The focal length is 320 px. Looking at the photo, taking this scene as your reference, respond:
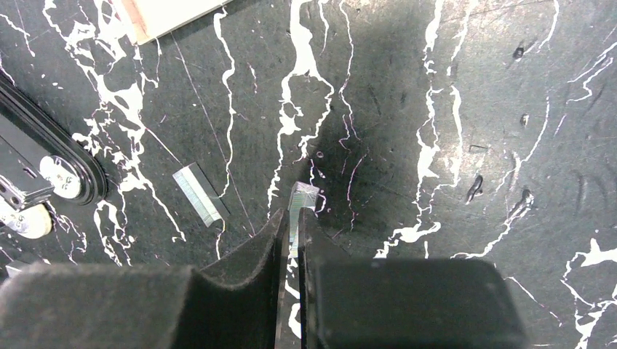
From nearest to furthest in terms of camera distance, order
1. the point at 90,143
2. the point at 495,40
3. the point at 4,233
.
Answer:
the point at 495,40 → the point at 90,143 → the point at 4,233

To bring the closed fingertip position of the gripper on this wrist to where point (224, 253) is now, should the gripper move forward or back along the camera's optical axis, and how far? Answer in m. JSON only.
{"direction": "forward", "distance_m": 0.046}

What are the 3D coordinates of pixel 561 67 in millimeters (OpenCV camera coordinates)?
(93, -40, 115)

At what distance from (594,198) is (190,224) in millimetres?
202

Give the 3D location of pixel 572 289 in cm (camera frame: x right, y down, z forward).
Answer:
(12.5, 5.3, 14.9)

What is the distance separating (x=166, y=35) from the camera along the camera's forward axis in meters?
0.15

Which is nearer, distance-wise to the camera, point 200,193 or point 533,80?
point 533,80

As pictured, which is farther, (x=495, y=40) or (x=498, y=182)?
(x=498, y=182)

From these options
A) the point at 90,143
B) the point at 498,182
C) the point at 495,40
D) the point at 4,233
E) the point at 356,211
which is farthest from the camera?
the point at 4,233

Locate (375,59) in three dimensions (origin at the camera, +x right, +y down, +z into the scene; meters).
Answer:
(0.027, -0.049, 0.129)

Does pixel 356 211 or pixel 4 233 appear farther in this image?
pixel 4 233

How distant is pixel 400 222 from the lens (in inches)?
6.15

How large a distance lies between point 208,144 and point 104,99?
0.210 feet

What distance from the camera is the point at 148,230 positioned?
20.4cm

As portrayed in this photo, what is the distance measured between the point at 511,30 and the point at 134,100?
0.17m

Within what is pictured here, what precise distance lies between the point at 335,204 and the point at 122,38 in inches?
5.25

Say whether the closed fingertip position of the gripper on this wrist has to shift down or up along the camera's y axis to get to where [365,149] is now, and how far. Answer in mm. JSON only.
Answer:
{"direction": "up", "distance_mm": 31}

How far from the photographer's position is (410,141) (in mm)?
139

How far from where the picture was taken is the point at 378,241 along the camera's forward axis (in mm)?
164

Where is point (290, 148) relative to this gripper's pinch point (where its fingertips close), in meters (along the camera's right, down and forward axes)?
(-0.001, -0.032, 0.006)

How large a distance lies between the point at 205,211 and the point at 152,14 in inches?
3.89

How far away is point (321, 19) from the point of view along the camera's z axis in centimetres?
12.8

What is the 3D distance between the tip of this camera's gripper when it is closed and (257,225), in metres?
0.04

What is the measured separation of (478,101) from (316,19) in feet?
0.24

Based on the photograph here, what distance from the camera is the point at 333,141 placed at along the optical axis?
148 millimetres

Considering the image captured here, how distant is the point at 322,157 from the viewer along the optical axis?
153 millimetres

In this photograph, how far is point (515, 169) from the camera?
0.436 ft
